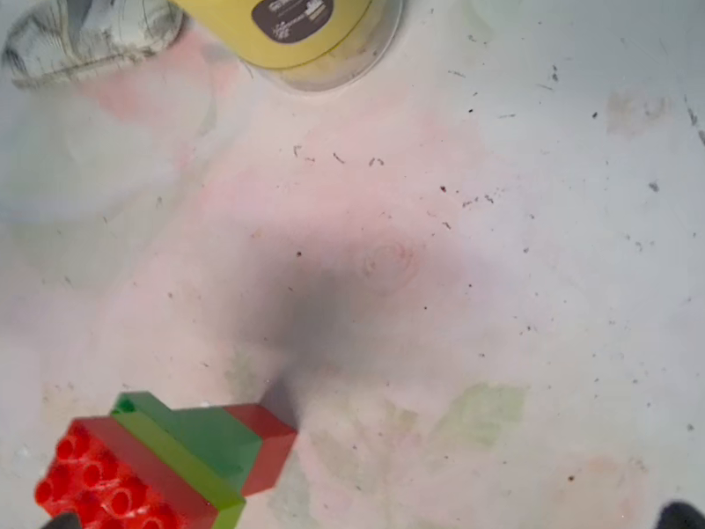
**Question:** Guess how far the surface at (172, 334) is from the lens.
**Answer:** The camera is 39.5 centimeters from the surface at (172, 334).

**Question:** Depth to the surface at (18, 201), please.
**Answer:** Roughly 47.1 centimeters.

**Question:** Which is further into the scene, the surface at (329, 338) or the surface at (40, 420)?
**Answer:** The surface at (40, 420) lies farther out.

